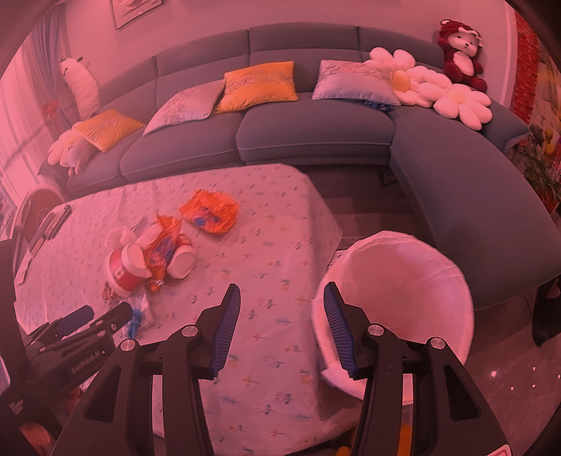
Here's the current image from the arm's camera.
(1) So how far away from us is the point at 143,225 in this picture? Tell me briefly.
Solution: Somewhere near 0.365 meters.
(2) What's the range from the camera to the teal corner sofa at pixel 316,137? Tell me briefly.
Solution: Around 0.839 meters.
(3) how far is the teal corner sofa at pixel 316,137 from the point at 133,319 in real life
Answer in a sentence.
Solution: It comes to 0.876 meters.
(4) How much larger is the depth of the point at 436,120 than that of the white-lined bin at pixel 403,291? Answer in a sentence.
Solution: The gap is 0.391 meters.
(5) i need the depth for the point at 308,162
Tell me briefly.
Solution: 0.963 meters.
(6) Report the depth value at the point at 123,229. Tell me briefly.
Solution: Maybe 0.326 meters.
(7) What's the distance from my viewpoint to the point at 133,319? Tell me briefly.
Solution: Maybe 0.272 meters.
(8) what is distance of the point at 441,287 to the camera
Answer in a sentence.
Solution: It's roughly 0.291 meters from the lens.
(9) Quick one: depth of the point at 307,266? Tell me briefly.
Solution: Maybe 0.335 meters.
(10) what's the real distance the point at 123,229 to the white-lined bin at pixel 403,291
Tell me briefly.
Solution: ~0.558 meters
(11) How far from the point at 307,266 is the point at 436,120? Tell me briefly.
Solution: Straight line: 1.065 meters.
